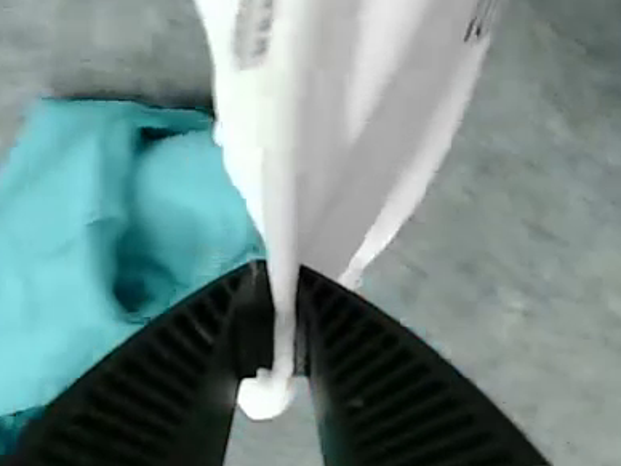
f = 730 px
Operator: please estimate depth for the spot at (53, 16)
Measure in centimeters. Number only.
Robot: 29.0
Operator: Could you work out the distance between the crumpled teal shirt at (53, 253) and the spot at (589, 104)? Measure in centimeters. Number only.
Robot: 19.3
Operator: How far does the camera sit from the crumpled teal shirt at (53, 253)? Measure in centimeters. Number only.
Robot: 26.5
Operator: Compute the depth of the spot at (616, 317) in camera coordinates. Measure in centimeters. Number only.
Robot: 26.0
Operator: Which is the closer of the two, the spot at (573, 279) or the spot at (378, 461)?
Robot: spot at (378, 461)
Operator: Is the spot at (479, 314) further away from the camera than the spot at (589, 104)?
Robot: yes
